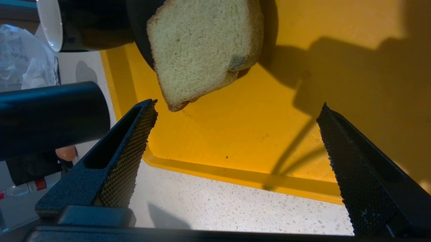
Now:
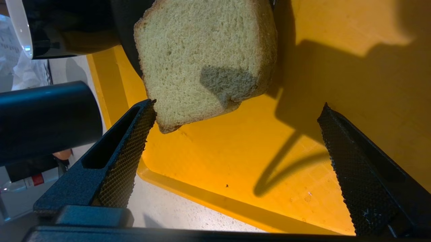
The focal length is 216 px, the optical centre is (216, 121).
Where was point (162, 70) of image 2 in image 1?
[171, 56]
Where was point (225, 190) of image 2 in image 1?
[225, 162]
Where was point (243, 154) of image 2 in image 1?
[240, 125]
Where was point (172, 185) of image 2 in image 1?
[177, 165]
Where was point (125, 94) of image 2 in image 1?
[134, 87]
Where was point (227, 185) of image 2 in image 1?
[226, 157]
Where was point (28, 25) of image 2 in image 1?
[61, 22]
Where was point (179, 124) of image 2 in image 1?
[186, 100]
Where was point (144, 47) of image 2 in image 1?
[156, 39]
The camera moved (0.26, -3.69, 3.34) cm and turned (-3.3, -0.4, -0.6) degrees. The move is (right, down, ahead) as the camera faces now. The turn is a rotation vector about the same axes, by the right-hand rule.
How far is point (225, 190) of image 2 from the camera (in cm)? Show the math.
Same point in image 1: (225, 162)
Lens distortion: small
With the camera's turn undone = (225, 162) rotated by (3.3, 0.4, 0.6) degrees = (226, 149)
Disparity in y = 149 - 190 = -41 px
Pixels from centre = 149 - 121 = 28 px
Depth = (focal length * move down - pixels from centre * move ahead) / disparity = (216 * (-3.69) - 28 * 3.34) / (-41) = (-797.04 - 93.52) / (-41) = -890.56 / (-41) = 21.7 cm
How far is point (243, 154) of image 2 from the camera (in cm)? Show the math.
Same point in image 1: (240, 125)
Lens distortion: small
With the camera's turn undone = (240, 125) rotated by (3.3, 0.4, 0.6) degrees = (242, 113)
Disparity in y = 113 - 154 = -41 px
Pixels from centre = 113 - 121 = -8 px
Depth = (focal length * move down - pixels from centre * move ahead) / disparity = (216 * (-3.69) - (-8) * 3.34) / (-41) = (-797.04 - (-26.72)) / (-41) = -770.32 / (-41) = 18.8 cm
